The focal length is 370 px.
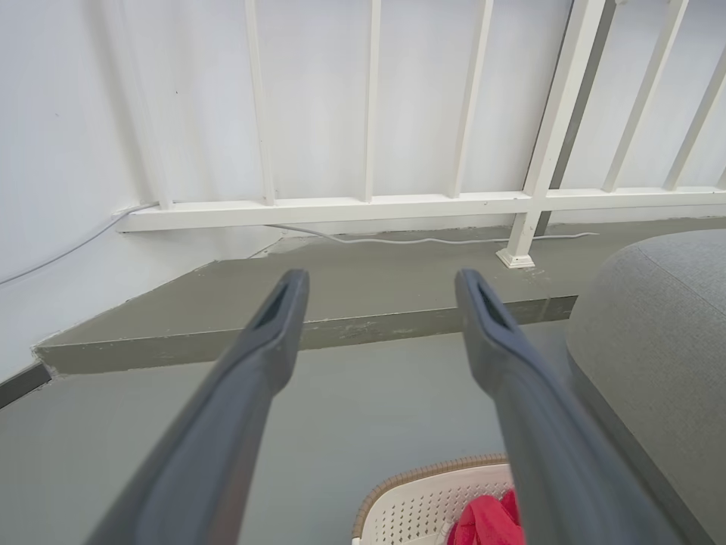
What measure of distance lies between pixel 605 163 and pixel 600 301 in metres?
0.653

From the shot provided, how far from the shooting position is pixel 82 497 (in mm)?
515

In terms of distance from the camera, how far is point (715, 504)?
0.394 meters

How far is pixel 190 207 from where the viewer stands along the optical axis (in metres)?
0.708

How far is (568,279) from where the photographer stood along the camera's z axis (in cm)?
87.3

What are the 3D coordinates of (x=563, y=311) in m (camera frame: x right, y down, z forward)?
(0.466, 0.090, 0.843)

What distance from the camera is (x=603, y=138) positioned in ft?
3.170

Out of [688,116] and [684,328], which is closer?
[684,328]

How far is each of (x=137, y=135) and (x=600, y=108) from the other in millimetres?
1071

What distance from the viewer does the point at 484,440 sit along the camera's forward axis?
61.0 centimetres

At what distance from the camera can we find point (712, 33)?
0.757m

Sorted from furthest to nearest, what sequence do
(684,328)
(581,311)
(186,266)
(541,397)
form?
1. (186,266)
2. (581,311)
3. (684,328)
4. (541,397)

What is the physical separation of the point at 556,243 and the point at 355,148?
2.025ft

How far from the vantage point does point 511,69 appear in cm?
88.9

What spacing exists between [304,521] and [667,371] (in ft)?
1.702

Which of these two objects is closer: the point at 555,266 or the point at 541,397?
the point at 541,397

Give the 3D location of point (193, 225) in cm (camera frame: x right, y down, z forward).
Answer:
(-32.5, -9.1, 70.2)

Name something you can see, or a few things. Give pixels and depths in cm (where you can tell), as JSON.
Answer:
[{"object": "cable", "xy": [415, 241]}, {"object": "basket", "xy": [415, 492], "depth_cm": 42.8}, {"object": "white railing", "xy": [528, 197], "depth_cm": 81.6}]
